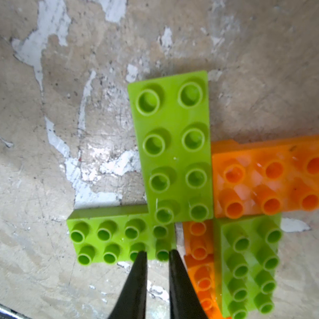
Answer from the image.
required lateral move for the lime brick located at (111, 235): left
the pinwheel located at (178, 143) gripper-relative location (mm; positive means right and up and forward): [9, 59, 9]
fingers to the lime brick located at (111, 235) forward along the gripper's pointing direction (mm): 10
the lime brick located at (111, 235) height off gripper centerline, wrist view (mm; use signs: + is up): 7
